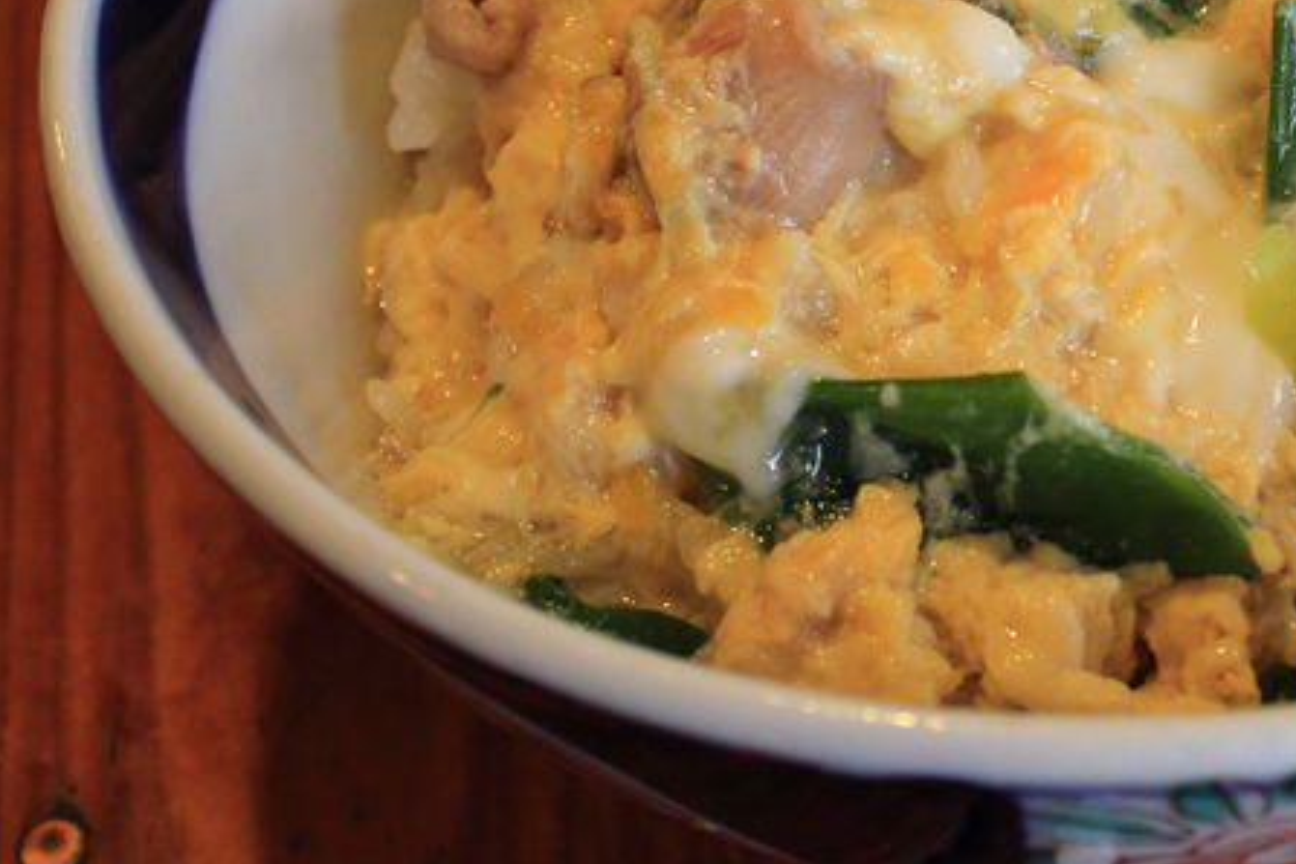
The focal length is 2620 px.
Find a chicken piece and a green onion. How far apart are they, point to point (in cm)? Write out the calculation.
Chicken piece: at (769, 111), depth: about 20.0 cm
Green onion: at (1007, 471), depth: about 18.8 cm
Difference across the image: about 3.1 cm
Depth difference = 20.0 - 18.8 = 1.2 cm
Distance = sqrt(difference across the image^2 + depth difference^2) = sqrt(3.1^2 + 1.2^2) = 3.3 cm
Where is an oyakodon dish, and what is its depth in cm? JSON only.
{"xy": [1146, 192], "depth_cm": 19.6}
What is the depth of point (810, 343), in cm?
19.2
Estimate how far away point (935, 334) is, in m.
0.191
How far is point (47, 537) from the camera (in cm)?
23.3
